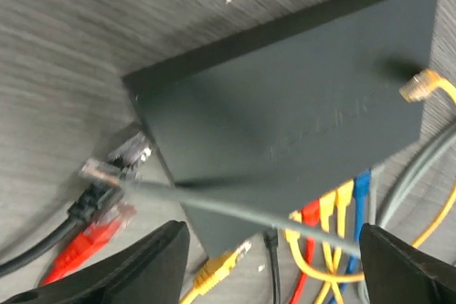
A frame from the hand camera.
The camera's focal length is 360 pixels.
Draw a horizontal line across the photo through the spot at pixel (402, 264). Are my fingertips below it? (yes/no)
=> No.
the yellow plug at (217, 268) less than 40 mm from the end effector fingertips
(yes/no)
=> No.
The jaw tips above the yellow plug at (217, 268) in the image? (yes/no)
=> Yes.
